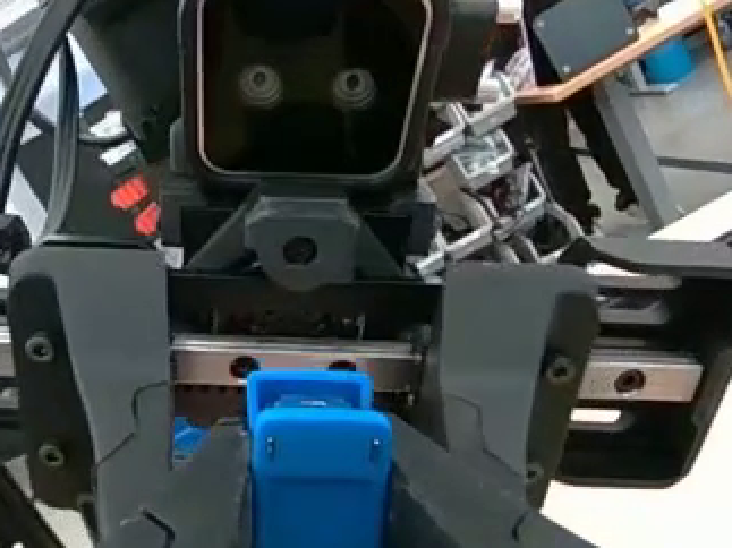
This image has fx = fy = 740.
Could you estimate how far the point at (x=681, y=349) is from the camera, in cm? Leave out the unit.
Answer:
17.2
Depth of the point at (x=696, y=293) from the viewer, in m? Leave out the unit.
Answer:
0.169
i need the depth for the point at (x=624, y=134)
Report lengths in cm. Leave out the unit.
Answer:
245.8
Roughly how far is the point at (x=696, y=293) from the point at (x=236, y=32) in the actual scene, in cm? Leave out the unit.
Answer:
11.0
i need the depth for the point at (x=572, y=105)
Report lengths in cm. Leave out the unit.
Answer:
244.5
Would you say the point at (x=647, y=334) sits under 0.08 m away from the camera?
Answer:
no
